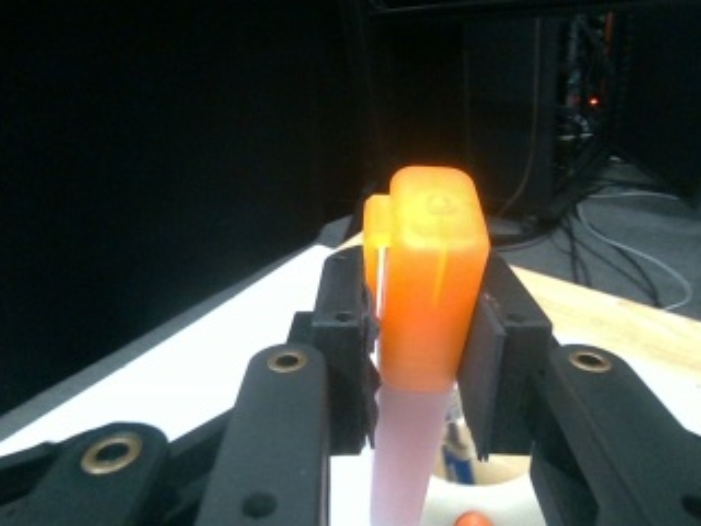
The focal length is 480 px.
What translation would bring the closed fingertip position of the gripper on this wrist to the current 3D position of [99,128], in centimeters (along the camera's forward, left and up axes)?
(86.3, 52.1, 28.0)

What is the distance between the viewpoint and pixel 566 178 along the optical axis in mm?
1662

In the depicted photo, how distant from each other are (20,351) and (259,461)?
116.0cm

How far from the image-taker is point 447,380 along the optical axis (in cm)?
9.7

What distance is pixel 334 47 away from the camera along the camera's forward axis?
136.1 cm

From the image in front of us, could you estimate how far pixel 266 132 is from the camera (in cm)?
127.5

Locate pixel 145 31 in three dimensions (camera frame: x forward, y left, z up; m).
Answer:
(0.981, 0.420, 0.474)

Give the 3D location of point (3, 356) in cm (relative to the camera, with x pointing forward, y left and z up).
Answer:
(96.5, 69.4, -18.6)

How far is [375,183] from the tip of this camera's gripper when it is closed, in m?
1.474

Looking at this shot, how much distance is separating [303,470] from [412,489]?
0.104 meters

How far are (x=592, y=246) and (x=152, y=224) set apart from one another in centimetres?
133.3

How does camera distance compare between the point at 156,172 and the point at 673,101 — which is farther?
the point at 673,101

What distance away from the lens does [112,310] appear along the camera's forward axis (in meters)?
1.106

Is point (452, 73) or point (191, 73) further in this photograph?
point (452, 73)

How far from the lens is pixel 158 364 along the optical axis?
44.5 centimetres

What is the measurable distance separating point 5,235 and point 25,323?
0.612ft

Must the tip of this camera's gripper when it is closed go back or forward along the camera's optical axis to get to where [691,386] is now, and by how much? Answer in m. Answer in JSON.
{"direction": "forward", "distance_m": 0.211}

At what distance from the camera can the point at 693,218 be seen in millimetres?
1575

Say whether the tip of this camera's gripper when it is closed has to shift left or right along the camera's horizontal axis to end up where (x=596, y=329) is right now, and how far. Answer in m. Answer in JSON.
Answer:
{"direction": "right", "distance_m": 0.205}

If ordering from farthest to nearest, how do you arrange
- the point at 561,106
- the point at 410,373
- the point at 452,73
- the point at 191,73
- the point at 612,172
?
the point at 612,172
the point at 561,106
the point at 452,73
the point at 191,73
the point at 410,373

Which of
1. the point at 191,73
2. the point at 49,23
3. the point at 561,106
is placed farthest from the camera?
the point at 561,106

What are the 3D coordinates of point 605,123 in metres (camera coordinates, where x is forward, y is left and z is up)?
(1.781, -0.973, 0.531)

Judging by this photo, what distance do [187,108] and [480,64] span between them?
80.4cm

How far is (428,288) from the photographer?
8.4cm

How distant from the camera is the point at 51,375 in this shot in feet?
3.419

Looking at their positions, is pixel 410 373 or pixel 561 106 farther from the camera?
pixel 561 106

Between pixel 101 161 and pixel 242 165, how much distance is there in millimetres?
348
